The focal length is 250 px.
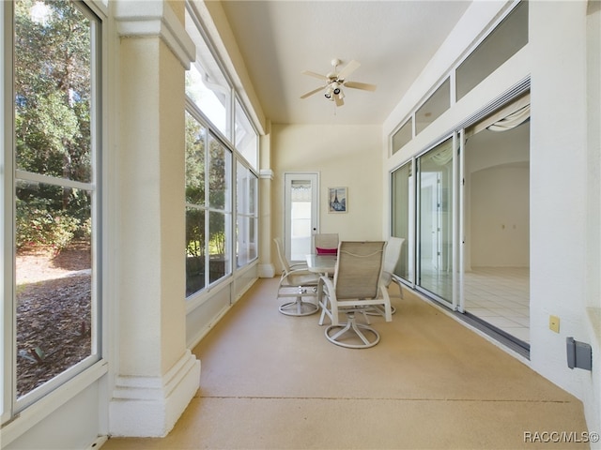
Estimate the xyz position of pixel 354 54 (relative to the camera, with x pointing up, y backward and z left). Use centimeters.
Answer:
(227, -329, -72)

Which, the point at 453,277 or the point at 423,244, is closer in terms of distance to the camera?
the point at 453,277

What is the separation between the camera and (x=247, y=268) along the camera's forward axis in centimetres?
428

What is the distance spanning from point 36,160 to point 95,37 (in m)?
0.70

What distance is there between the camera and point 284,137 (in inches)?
221

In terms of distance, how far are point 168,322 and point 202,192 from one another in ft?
5.17

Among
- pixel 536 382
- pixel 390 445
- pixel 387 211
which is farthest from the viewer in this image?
pixel 387 211

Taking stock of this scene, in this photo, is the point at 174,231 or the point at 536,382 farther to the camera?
the point at 536,382

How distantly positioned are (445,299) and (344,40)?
3.51m

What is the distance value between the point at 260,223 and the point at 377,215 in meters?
2.66

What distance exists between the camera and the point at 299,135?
5625 mm

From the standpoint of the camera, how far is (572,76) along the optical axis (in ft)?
5.09

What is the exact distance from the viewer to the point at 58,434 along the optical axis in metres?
1.00

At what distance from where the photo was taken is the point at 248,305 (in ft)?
11.1

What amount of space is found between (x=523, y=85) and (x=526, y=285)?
387 cm

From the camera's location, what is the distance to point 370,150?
5680 millimetres

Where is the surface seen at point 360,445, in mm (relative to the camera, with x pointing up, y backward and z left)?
(-1070, -1195, -289)

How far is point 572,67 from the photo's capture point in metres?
1.55

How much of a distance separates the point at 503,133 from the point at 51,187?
6806 millimetres

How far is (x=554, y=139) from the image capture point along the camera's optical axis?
166cm

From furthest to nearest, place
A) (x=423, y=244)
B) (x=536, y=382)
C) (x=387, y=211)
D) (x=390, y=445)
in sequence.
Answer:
(x=387, y=211) > (x=423, y=244) > (x=536, y=382) > (x=390, y=445)

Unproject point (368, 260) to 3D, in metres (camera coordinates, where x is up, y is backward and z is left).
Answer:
(-0.30, -2.09, -0.58)
